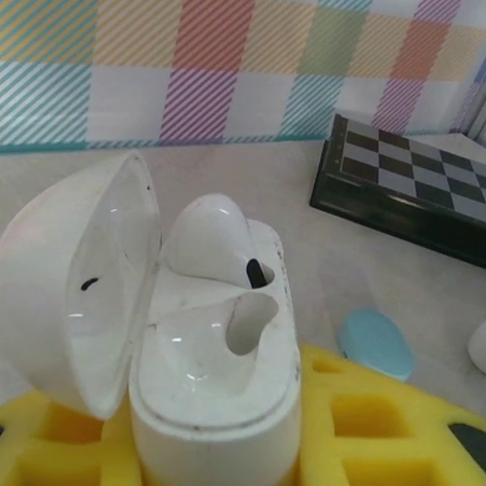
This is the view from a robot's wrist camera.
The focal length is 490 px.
[request] Suppose a coordinate system puts the white earbud located at (208, 246) at a lower x than the lid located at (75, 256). Toward which image side, left or right, does x increase?
[reply] left
[request] From the viewpoint of someone looking back toward the camera, is the lid on their left or right?
[reply] right
[request] To get the charging case located at (95, 318) more centred, should the arm rotate the camera a bit left?
[reply] yes
